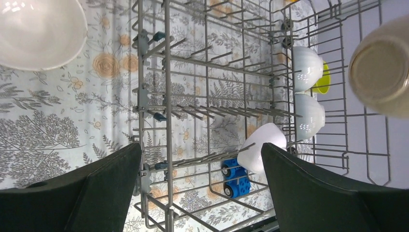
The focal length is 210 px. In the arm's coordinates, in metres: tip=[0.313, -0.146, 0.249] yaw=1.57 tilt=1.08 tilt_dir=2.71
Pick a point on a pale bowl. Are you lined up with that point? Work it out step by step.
Pale bowl: pixel (38, 29)
Going straight down, the gripper lands at: (114, 136)
Gap right in the image ≈ -0.101 m
Gap up in the image ≈ 0.144 m
Image right, in the arm's axes = (cos(yaw), sin(yaw)) = (cos(1.57), sin(1.57)) = (0.001, 1.000)
Image up, in the arm's axes = (-sin(yaw), cos(yaw)) = (-1.000, 0.001)
Move = gap right × image right + gap up × image up = -0.101 × (0.001, 1.000) + 0.144 × (-1.000, 0.001) = (-0.144, -0.101) m
Goal = tip + move = (0.313, -0.146) + (-0.144, -0.101) = (0.169, -0.247) m
Distance to move = √((-0.144)² + (-0.101)²) = 0.176 m
Lined up (within 0.02 m)? 0.176 ≥ 0.02, so no
